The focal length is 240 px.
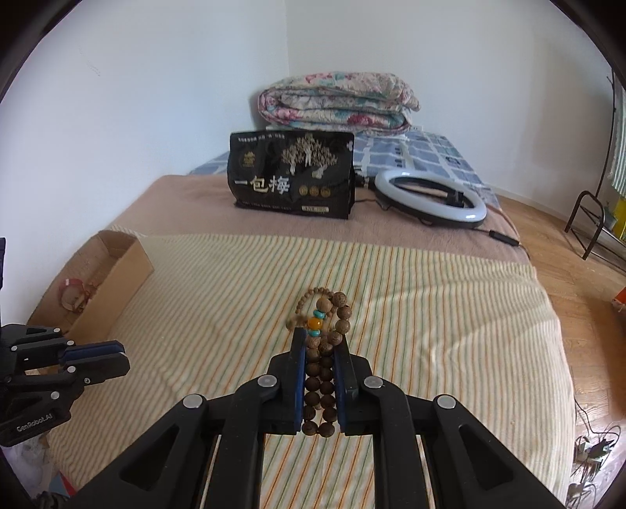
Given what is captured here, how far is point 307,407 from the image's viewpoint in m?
0.09

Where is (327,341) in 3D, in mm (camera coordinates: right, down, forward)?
(6, 31, 106)

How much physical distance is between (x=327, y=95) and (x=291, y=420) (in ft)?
3.85

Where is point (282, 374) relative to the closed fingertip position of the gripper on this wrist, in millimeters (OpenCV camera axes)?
(-13, 2, -45)

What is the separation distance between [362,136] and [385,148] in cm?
20.8

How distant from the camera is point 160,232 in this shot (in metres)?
0.41

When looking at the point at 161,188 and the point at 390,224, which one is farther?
the point at 161,188

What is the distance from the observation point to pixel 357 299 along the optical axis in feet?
0.90

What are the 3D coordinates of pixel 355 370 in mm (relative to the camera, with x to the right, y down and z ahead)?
(16, 38, 87)

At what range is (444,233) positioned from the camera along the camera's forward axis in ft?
1.21

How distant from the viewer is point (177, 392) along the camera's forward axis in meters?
0.19

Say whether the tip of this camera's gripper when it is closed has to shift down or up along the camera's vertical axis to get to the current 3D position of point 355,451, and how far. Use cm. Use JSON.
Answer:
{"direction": "down", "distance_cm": 11.2}

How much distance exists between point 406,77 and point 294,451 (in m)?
1.68

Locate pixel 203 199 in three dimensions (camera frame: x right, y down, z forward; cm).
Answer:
(-25.9, -17.0, 50.2)

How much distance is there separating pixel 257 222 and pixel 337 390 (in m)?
0.37

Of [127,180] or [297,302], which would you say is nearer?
[297,302]

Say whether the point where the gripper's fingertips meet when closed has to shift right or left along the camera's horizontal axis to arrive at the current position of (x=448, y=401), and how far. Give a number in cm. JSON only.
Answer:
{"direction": "right", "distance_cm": 4.4}

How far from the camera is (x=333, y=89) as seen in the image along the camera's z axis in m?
0.82

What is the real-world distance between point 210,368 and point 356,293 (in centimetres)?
18.3

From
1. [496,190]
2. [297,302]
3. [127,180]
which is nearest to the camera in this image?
[297,302]

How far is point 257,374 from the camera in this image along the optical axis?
0.700ft

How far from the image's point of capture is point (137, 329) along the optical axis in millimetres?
247

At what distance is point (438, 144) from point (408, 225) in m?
0.92

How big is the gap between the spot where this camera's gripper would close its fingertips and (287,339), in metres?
0.12

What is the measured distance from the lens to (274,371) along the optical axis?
0.287 feet

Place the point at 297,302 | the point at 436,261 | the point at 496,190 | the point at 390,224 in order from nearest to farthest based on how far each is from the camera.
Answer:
the point at 297,302
the point at 436,261
the point at 390,224
the point at 496,190

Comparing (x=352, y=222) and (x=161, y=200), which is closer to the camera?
(x=352, y=222)
